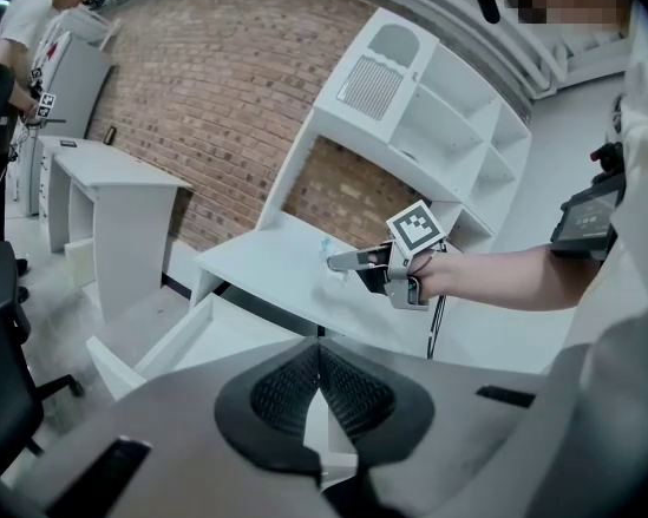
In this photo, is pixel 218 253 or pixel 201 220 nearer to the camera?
pixel 218 253

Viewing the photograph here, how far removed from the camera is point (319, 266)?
2.127ft

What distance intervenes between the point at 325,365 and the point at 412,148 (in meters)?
1.029

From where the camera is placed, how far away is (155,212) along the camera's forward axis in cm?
68.2

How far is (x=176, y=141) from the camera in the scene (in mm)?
776

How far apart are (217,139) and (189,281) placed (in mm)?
935

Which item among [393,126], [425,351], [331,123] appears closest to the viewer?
[425,351]

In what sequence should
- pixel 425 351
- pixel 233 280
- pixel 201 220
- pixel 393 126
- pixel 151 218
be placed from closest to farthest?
1. pixel 233 280
2. pixel 425 351
3. pixel 393 126
4. pixel 151 218
5. pixel 201 220

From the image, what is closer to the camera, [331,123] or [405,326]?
[405,326]

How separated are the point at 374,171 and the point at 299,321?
2.694ft

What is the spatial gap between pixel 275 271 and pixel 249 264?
0.069m

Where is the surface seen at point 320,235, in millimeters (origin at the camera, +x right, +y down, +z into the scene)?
(-18, -122, 913)

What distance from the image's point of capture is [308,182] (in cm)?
89.6

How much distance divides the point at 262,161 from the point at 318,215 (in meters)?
0.426

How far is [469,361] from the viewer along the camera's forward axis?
514 millimetres

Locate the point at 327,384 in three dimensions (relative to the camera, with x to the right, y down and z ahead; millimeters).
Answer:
(3, 73, 93)

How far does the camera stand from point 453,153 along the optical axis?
0.746 metres

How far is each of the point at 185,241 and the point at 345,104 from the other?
1.172m

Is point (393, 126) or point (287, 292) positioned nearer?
point (287, 292)

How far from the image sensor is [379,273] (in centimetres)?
30.5

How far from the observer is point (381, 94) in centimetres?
49.8

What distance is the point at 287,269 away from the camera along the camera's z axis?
0.497 metres

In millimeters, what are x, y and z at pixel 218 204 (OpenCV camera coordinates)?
(-610, -314, 920)
